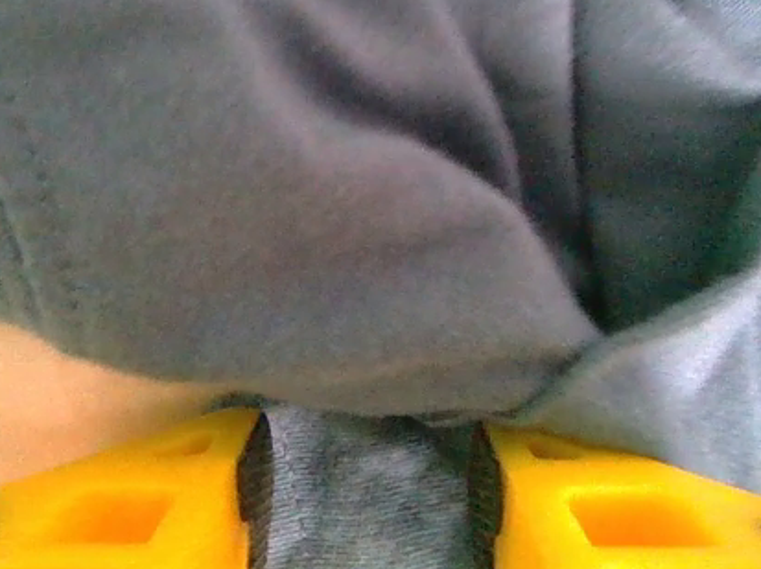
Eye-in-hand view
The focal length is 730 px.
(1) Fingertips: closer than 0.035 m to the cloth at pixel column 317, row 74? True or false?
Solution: false
